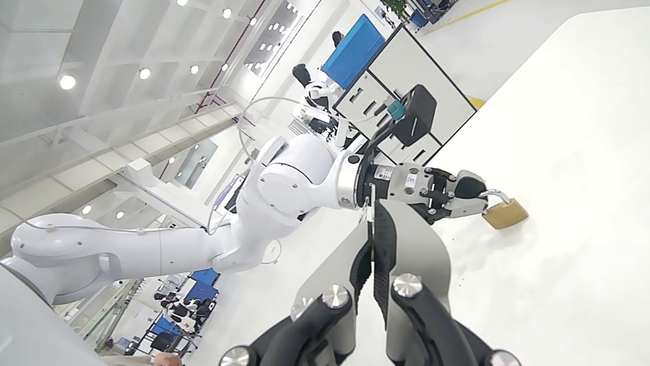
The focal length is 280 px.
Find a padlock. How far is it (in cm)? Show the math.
Position in the image: (507, 213)
Endpoints: (486, 221), (511, 198)
Size in pixels = sqrt((511 - 486)^2 + (221 - 198)^2) = 34 px
Real size ≈ 4.1 cm
Depth = focal length * real size / size in pixels = 280 * 4.1 / 34 = 33.8 cm
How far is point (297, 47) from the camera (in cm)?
570.4
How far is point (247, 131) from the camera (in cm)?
587.4
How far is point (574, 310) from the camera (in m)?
0.244
